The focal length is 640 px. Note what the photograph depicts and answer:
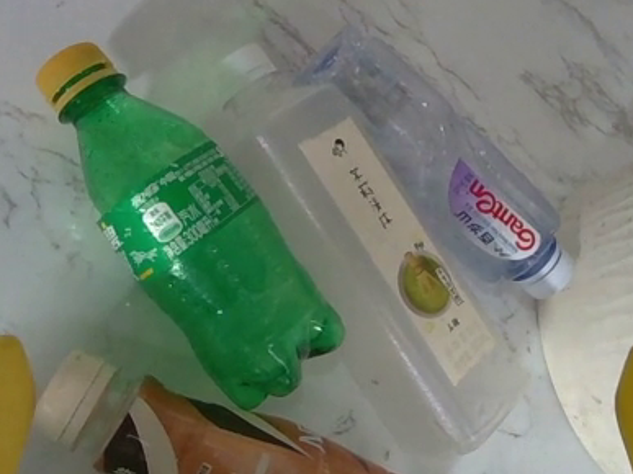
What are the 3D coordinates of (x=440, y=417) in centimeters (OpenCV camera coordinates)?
(5.4, 7.7, 28.5)

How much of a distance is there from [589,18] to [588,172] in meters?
0.143

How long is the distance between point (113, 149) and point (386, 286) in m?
0.125

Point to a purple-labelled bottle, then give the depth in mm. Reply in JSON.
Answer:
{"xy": [484, 195], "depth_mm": 324}

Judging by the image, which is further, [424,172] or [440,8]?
[440,8]

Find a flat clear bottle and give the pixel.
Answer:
(386, 259)

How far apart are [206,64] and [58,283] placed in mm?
133

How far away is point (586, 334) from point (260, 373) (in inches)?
7.71

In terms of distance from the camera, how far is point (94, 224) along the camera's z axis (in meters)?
0.281

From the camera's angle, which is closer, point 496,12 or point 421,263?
point 421,263

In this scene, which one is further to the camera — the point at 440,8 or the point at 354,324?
the point at 440,8

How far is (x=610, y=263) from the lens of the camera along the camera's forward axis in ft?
1.139

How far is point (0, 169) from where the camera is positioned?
0.876ft

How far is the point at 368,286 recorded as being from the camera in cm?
28.0

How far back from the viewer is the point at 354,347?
12.09 inches

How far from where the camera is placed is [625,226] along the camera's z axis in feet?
1.142

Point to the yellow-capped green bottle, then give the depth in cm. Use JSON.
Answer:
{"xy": [198, 234], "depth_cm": 23.9}

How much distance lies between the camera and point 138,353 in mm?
277

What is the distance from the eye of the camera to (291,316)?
0.254m

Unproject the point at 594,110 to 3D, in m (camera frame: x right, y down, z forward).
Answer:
(0.209, -0.095, 0.472)
